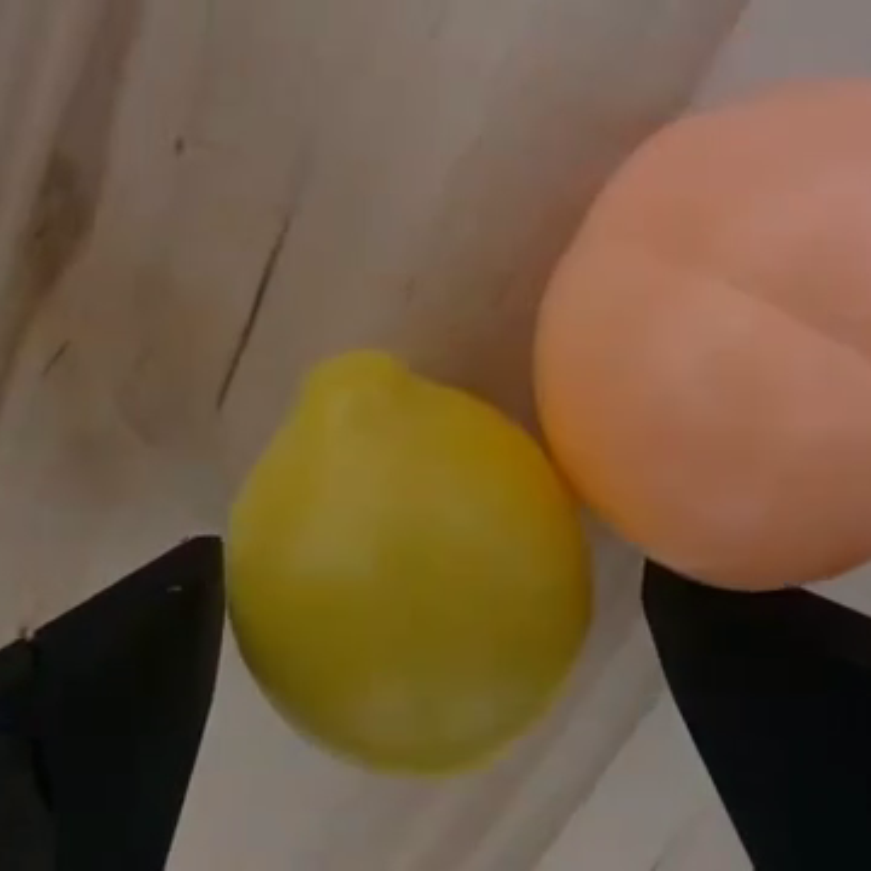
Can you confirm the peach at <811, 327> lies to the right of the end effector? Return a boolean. True
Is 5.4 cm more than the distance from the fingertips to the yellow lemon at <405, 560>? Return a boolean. True
